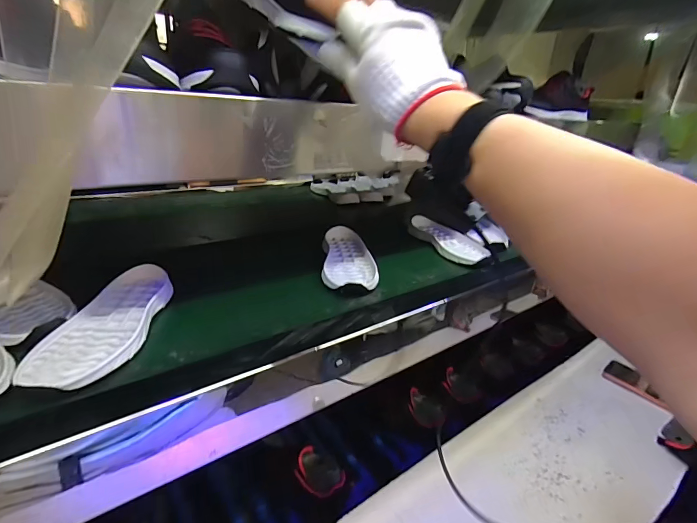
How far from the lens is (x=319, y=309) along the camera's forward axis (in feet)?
1.510

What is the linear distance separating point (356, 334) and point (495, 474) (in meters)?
0.393

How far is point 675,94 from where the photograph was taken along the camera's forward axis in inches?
37.04

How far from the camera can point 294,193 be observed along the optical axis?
1004mm

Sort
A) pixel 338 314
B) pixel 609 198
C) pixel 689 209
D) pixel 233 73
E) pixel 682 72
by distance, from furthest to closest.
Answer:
1. pixel 682 72
2. pixel 338 314
3. pixel 233 73
4. pixel 609 198
5. pixel 689 209

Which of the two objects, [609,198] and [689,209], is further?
[609,198]

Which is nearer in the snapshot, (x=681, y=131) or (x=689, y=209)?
(x=689, y=209)

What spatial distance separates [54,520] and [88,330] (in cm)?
29.7

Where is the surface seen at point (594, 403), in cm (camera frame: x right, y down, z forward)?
(47.7, 27.6, 73.3)

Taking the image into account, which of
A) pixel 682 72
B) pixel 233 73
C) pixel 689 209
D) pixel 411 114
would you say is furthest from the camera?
pixel 682 72

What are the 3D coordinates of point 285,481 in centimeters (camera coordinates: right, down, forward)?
(-10.4, 36.4, 62.6)

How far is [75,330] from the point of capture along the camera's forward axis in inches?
15.02

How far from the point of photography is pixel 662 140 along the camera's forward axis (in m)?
0.970

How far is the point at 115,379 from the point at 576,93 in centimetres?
99.1

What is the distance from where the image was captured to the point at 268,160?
1.296ft

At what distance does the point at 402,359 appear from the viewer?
1.796 feet

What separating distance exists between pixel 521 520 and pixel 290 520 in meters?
0.340

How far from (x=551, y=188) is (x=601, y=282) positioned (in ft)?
0.217

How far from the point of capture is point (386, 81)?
0.297 m

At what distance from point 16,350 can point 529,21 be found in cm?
62.0

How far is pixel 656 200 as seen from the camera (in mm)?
203

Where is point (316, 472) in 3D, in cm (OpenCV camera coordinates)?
(-4.9, 32.2, 57.5)

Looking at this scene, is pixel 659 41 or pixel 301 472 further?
pixel 659 41
